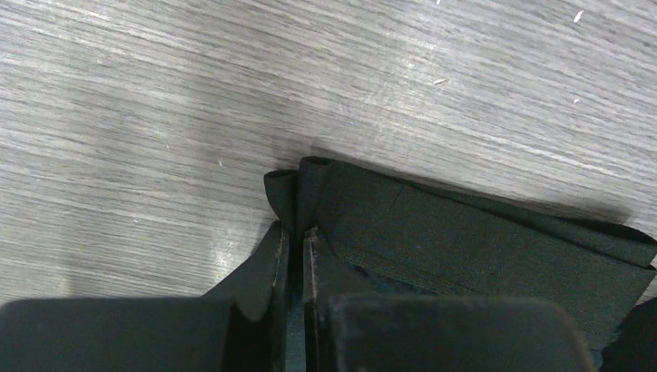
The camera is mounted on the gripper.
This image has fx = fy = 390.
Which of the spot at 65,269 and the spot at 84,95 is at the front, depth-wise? The spot at 84,95
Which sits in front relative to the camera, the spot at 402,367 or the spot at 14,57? The spot at 402,367
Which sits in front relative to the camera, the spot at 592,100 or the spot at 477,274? The spot at 592,100
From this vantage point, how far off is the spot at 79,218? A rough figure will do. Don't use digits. Six inches
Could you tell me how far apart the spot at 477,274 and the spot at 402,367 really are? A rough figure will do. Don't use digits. Six inches
